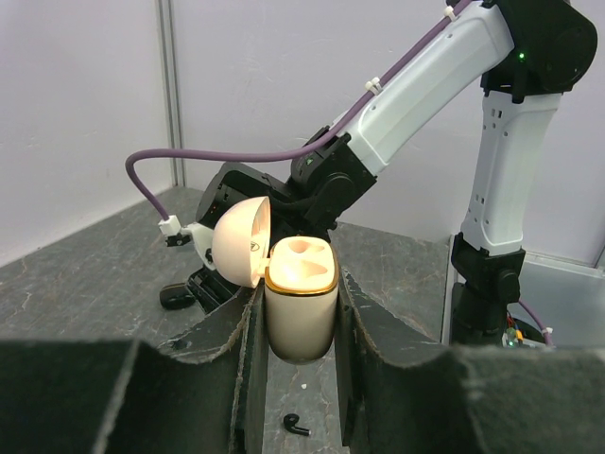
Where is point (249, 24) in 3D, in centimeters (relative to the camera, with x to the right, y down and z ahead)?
(-12.9, -44.7, 80.4)

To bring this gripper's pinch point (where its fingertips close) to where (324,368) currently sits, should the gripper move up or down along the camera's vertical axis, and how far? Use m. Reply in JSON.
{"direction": "down", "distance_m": 0.159}

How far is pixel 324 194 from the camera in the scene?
0.346 meters

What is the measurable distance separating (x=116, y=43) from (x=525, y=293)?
3.074 ft

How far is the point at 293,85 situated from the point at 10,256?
2.101 ft

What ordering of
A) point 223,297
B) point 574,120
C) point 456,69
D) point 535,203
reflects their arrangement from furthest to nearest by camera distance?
point 535,203 > point 574,120 > point 223,297 > point 456,69

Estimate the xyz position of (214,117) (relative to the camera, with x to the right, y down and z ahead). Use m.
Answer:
(-0.235, -0.278, 0.926)

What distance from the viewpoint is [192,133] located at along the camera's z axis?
3.179 ft

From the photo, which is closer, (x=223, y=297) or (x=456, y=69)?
(x=456, y=69)

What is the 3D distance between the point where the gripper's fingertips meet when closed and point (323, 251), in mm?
26

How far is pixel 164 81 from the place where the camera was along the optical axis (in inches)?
35.89

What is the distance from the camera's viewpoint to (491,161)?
0.420 meters

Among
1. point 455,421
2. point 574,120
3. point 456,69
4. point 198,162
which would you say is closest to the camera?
point 455,421

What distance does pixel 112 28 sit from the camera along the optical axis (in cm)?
75.0

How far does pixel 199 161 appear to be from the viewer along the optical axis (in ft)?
3.266

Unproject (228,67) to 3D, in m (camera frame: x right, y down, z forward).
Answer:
(-0.186, -0.376, 0.861)

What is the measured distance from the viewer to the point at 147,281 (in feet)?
1.995

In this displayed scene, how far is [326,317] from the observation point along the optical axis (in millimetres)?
111

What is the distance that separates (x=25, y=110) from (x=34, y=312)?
35.5 centimetres

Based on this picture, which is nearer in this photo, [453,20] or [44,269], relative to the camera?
[453,20]

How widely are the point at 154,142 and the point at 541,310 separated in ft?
2.987

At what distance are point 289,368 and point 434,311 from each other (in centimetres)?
25.8

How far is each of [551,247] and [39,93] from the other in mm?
1026

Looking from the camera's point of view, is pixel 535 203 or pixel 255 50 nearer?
pixel 535 203

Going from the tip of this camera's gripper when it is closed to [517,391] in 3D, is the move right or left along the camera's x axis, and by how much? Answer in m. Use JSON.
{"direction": "right", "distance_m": 0.020}

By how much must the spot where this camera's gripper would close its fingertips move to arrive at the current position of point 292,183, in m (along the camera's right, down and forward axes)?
(-0.014, -0.066, 0.236)

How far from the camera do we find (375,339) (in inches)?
3.17
